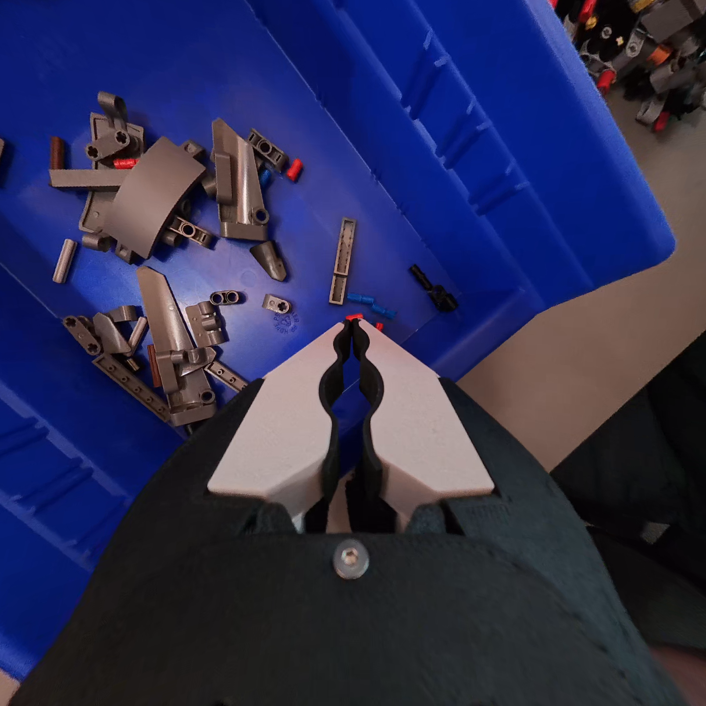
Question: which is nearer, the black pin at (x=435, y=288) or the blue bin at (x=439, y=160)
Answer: the blue bin

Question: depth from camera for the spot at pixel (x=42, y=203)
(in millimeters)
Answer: 151 millimeters

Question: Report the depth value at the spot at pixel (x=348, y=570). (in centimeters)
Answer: 4.9 centimeters

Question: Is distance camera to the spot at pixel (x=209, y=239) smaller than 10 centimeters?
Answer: no

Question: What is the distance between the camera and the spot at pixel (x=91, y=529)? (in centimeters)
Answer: 11.1 centimeters

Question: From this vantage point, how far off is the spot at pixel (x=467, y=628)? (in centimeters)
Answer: 4.2 centimeters

